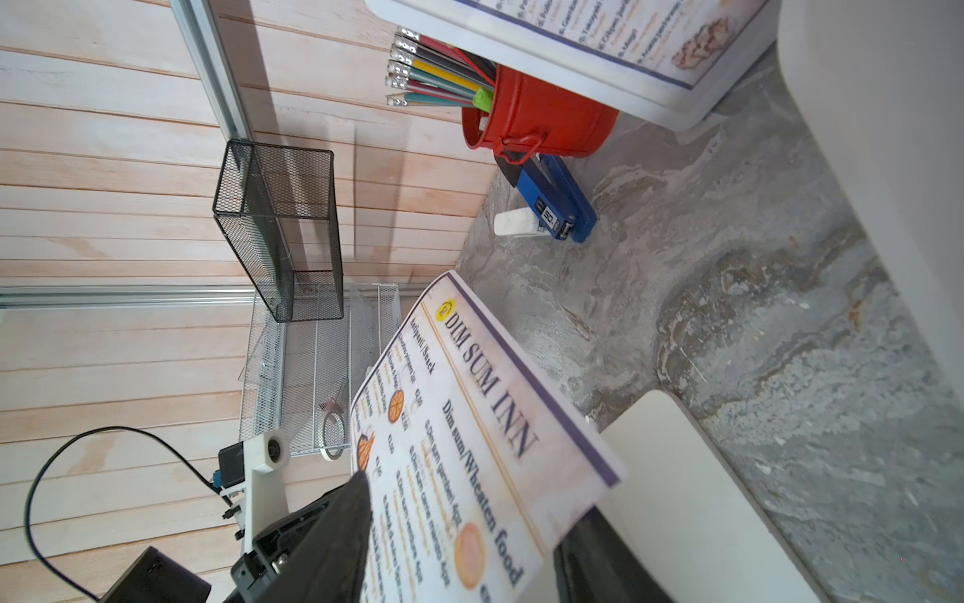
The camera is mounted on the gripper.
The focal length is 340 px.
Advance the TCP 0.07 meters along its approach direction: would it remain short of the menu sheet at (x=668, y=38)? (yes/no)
Yes.
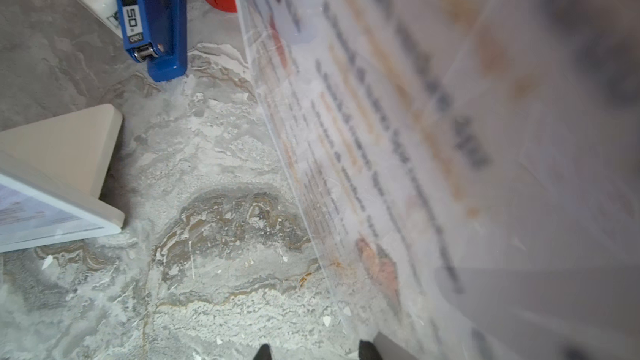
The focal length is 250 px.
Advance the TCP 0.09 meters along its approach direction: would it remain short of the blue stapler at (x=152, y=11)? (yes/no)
Yes.
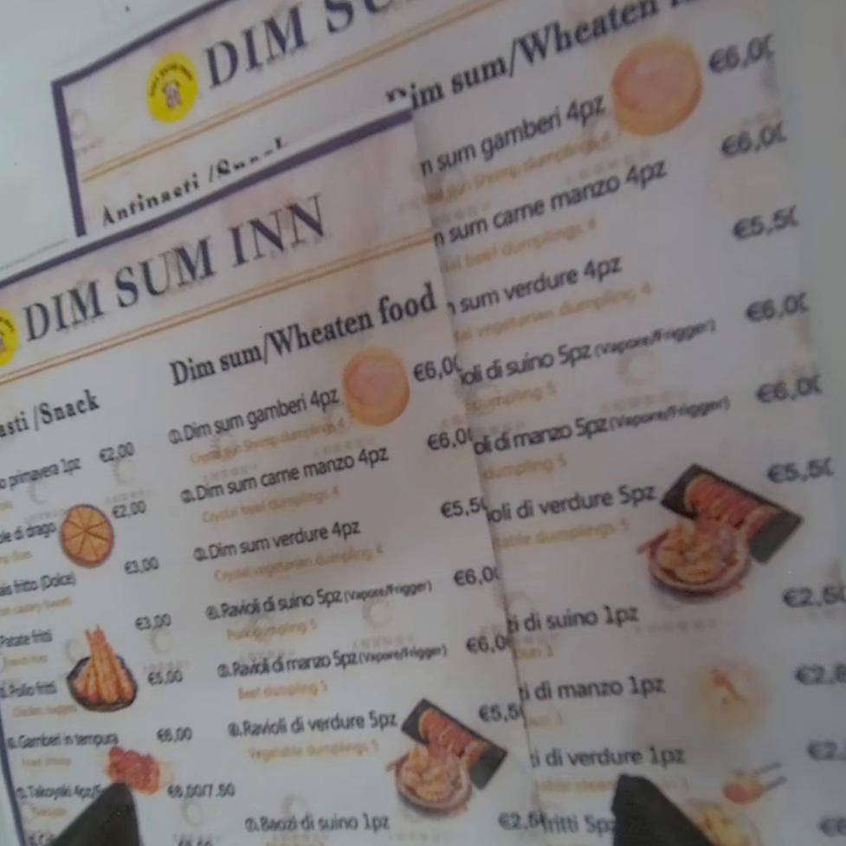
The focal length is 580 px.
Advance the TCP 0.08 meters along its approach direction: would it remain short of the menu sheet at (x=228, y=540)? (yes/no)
No.
